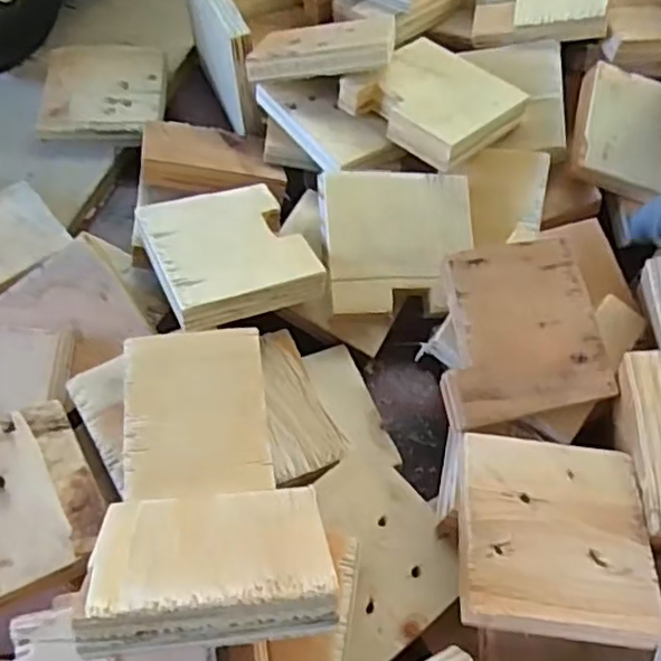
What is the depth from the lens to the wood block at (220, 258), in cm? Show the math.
Opposite edges: (159, 285), (309, 244)
Real size across the view ≈ 9.0 cm
Size in the image = √((309 − 159)² + (285 − 244)²) = 156 px
Focal length ≈ 670 px
Depth = focal length × real size / size in the image = 670 × 9.0 / 156 = 38.7 cm
